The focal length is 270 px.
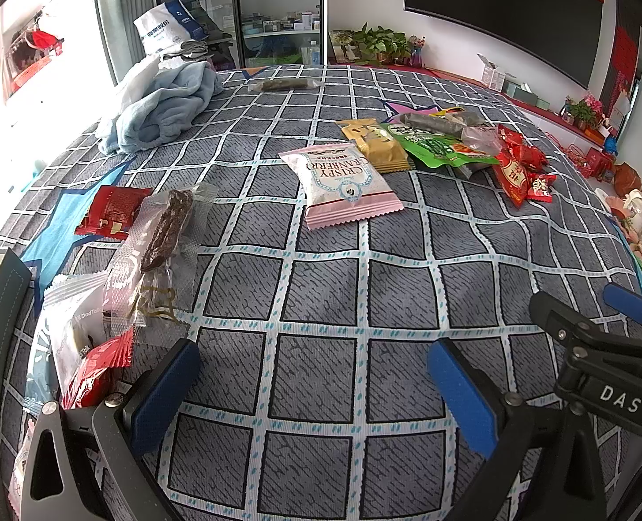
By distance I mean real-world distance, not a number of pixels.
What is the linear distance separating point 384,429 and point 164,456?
96 mm

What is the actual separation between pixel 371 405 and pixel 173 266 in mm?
112

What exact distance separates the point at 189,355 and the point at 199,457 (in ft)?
0.151

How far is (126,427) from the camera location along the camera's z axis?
5.3 centimetres

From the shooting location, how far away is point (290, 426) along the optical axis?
0.095m

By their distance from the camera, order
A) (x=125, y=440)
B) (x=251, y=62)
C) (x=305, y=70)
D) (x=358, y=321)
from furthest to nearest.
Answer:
(x=251, y=62)
(x=305, y=70)
(x=358, y=321)
(x=125, y=440)

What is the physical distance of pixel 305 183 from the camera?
154 mm

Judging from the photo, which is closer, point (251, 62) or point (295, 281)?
point (295, 281)

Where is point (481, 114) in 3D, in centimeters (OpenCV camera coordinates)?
(21.3, -19.4, 27.6)

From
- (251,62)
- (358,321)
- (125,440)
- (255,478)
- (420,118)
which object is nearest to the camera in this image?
(125,440)

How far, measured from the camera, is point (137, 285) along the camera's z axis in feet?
0.361

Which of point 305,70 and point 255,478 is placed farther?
point 305,70

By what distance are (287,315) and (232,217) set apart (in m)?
0.072

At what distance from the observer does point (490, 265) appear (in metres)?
0.132

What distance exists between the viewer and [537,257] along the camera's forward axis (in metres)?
0.137

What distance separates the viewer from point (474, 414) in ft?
0.218

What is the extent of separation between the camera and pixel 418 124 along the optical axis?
21.2cm

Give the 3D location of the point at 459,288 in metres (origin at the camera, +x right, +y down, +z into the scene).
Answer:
(0.071, 0.014, 0.126)

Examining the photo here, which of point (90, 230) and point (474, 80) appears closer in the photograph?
point (90, 230)

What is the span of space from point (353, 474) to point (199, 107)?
0.344 m

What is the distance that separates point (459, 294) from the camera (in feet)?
0.408

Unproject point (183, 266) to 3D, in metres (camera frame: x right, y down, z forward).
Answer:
(-0.069, 0.003, 0.125)

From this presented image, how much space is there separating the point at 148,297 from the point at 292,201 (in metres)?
0.099
